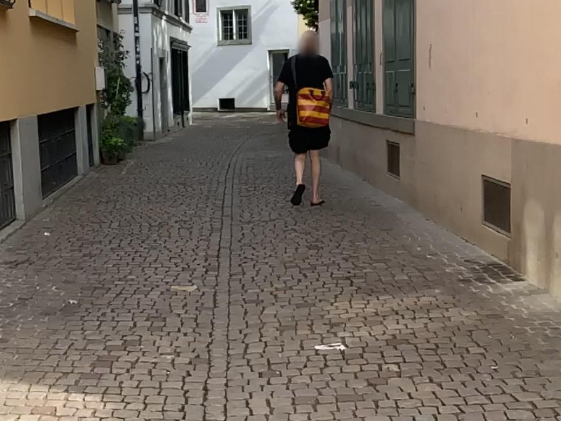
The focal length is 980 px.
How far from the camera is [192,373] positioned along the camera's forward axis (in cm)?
480

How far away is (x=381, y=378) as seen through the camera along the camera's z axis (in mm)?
4681

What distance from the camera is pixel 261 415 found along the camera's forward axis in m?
4.22

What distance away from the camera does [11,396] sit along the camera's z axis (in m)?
4.37

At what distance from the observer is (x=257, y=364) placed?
4.94 metres
